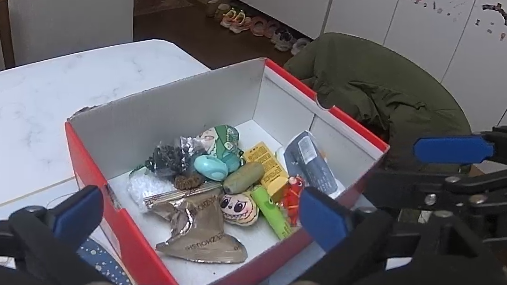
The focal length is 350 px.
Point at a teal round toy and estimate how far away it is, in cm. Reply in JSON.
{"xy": [211, 167], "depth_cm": 37.7}
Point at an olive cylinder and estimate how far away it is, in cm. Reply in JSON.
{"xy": [244, 176], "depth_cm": 37.6}
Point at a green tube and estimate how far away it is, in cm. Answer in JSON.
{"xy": [272, 211], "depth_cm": 35.2}
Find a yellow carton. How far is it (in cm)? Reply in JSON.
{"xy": [268, 163], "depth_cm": 40.3}
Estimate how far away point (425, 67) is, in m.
1.593
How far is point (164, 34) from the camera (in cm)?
241.4
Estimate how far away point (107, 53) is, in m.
0.645
